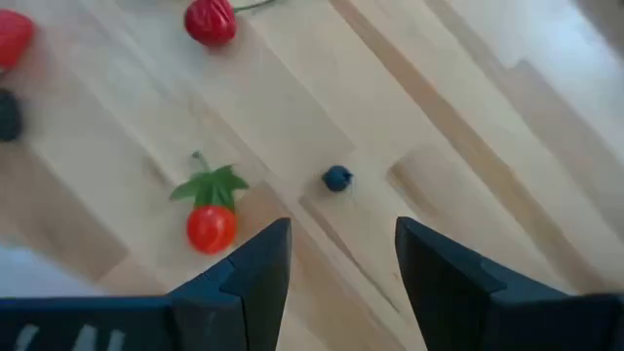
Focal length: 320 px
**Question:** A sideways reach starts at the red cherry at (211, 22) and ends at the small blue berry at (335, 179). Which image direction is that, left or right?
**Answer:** right

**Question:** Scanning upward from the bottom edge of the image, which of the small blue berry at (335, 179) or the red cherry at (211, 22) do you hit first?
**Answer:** the small blue berry

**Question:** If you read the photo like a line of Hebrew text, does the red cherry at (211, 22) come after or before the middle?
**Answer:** after

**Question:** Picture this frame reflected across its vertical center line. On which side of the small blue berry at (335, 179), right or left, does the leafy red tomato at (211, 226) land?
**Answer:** right

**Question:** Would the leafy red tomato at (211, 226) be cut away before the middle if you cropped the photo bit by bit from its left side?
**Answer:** yes

